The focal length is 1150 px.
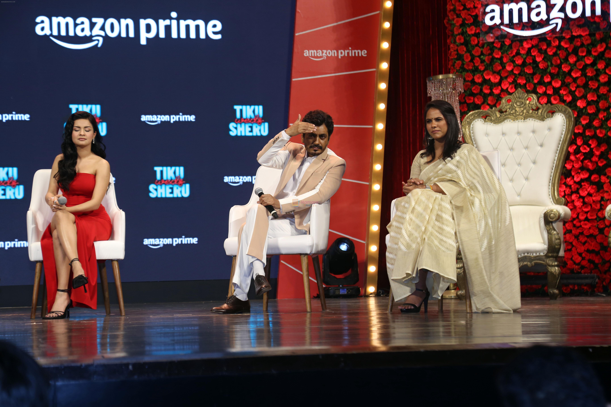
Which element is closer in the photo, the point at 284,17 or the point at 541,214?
the point at 541,214

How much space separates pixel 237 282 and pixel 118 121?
145 inches

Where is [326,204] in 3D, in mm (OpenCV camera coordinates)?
(130, 4, 7008)

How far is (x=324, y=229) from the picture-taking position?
22.6ft

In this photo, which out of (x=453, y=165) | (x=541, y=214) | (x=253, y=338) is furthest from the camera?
(x=541, y=214)

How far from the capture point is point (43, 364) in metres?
2.67

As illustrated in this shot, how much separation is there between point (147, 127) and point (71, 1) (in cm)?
122

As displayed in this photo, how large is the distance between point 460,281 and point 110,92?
3343mm

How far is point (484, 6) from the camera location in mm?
10445

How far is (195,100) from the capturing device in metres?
10.0

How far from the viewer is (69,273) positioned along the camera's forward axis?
22.0ft

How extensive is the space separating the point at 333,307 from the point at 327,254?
2.33 m

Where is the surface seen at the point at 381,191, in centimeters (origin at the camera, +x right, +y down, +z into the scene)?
(67, -11, 1016)

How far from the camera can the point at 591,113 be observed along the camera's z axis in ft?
32.8

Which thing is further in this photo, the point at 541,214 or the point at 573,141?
the point at 573,141

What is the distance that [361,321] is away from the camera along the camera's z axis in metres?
5.05

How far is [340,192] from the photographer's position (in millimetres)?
10203

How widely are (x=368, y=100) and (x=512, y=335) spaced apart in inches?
267

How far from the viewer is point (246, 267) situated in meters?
6.49

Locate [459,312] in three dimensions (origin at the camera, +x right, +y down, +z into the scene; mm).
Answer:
(815, 578, 6125)

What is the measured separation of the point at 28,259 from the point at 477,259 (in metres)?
4.47

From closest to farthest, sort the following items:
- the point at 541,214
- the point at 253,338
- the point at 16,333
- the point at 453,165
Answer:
the point at 253,338, the point at 16,333, the point at 453,165, the point at 541,214

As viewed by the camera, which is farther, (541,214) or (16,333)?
(541,214)
